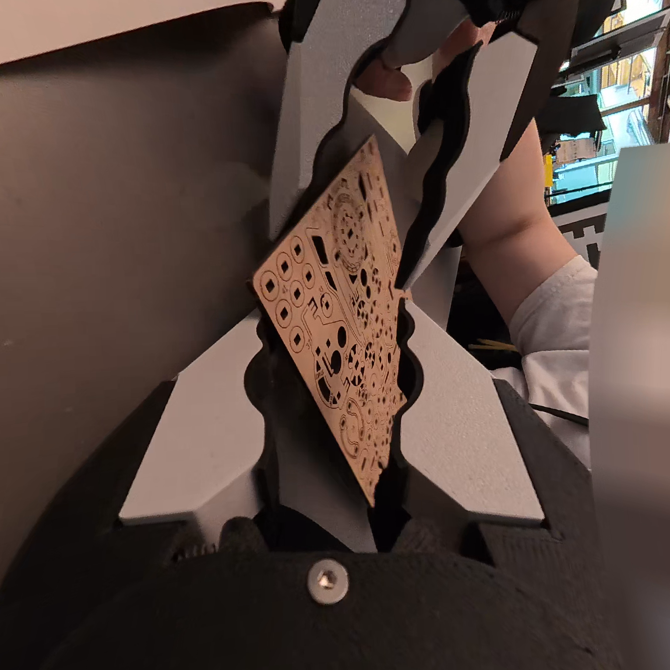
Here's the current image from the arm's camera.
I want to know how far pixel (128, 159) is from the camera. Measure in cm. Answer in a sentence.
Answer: From the viewpoint of this photo, pixel (128, 159) is 10.8 cm away.
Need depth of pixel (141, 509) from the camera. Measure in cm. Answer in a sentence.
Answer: Pixel (141, 509) is at a depth of 6.4 cm.
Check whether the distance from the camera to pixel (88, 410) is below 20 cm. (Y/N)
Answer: Y
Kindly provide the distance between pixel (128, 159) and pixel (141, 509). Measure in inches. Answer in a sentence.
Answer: Pixel (128, 159) and pixel (141, 509) are 3.9 in apart.
